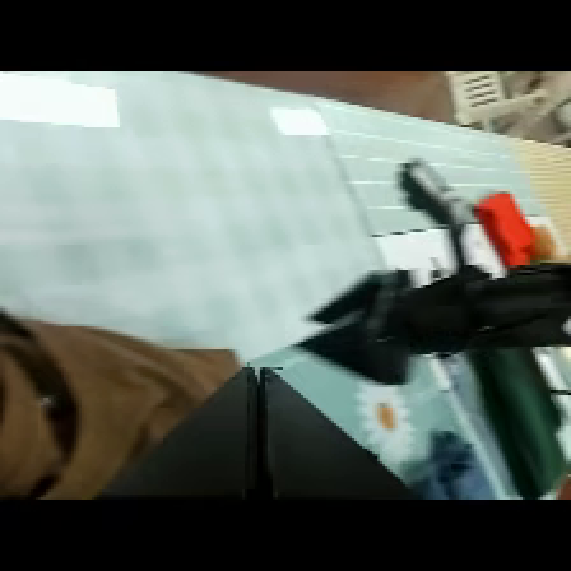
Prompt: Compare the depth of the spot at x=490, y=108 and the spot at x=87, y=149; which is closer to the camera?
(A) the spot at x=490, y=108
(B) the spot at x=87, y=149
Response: B

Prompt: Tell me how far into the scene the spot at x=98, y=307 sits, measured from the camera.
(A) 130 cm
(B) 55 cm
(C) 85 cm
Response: B

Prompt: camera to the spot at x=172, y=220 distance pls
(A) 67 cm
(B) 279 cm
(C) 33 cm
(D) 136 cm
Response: A

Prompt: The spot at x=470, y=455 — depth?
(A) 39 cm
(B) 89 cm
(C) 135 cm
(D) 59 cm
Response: B

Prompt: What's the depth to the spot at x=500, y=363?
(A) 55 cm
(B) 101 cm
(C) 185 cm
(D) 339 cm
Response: B

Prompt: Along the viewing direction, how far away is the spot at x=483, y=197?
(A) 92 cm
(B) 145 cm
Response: B

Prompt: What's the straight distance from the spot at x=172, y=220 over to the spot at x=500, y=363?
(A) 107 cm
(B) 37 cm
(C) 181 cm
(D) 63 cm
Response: D

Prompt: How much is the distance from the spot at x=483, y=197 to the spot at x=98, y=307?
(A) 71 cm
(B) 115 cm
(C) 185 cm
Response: B

